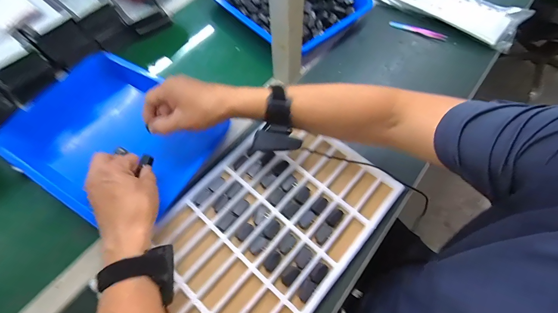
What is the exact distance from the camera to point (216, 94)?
1.250 feet

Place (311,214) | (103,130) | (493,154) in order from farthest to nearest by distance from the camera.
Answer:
1. (103,130)
2. (311,214)
3. (493,154)

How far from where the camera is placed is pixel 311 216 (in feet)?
1.385

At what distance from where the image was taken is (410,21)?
65.3 cm

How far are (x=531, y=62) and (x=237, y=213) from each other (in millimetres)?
1949

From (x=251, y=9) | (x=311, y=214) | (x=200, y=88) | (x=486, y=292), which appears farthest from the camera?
(x=251, y=9)

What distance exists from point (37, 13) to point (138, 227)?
1.760ft

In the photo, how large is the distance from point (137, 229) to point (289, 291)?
214 mm

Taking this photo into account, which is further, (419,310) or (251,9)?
(251,9)

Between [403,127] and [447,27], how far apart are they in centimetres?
45.2

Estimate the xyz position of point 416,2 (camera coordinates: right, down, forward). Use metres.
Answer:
(0.330, -0.370, 0.656)

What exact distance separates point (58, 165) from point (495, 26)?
0.944 m

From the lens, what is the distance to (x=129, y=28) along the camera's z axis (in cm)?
61.9

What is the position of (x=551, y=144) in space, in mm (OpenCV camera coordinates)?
(221, -10, 222)

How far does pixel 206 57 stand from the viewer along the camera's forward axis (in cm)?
63.2

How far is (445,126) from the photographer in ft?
0.965

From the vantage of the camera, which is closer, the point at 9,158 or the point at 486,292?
the point at 486,292

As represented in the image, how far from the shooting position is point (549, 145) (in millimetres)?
223

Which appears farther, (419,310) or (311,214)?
(311,214)

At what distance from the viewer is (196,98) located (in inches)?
14.79

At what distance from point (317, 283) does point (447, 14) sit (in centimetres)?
65.2

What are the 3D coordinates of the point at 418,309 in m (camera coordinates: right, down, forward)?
(0.148, 0.162, 0.289)

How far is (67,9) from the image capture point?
551mm
